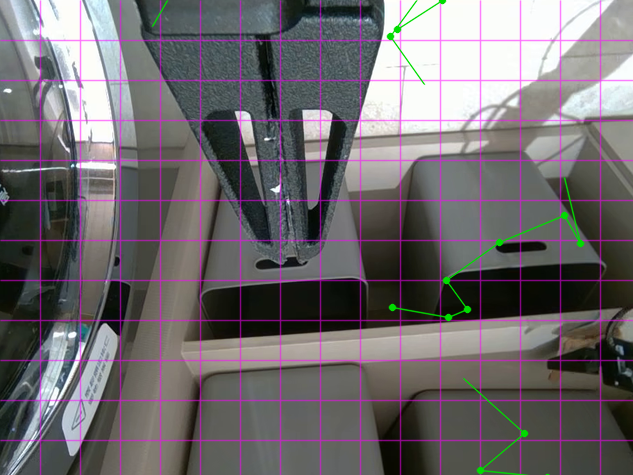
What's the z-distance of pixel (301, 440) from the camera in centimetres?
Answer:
55.1
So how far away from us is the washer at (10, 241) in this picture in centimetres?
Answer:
28.8
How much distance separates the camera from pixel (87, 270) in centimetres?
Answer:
37.1
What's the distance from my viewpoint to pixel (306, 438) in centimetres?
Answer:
55.2
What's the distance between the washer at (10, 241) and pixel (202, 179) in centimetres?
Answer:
48.3
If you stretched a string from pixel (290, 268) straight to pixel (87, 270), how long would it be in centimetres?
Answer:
33.8
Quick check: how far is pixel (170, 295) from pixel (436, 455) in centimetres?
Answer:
43.3
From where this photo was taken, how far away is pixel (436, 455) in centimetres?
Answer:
63.4
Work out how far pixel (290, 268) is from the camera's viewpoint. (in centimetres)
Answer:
67.3
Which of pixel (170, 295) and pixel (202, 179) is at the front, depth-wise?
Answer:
pixel (170, 295)
